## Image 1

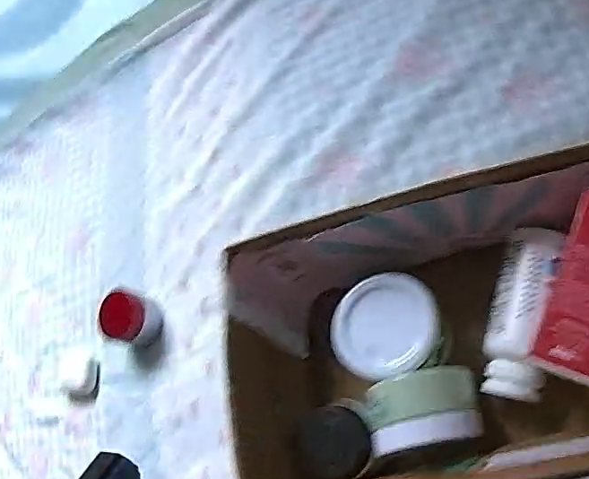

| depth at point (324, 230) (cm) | 34 |
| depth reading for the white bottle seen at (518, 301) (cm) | 31 |
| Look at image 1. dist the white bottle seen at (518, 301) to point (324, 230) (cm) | 13 |
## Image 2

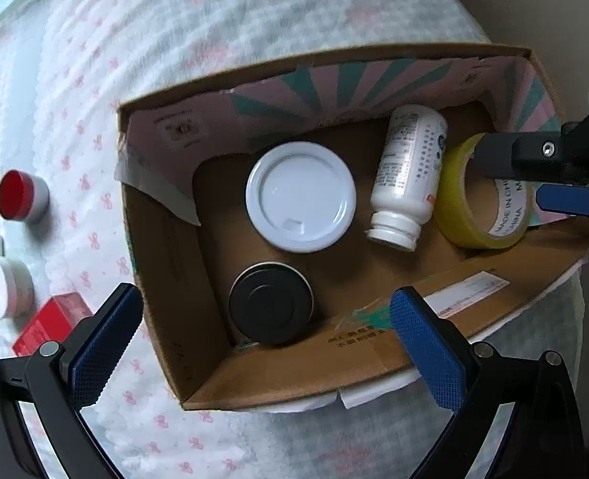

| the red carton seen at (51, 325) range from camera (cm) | 18 |
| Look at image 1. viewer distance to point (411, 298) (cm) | 34 |
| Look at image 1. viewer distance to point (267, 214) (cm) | 49 |
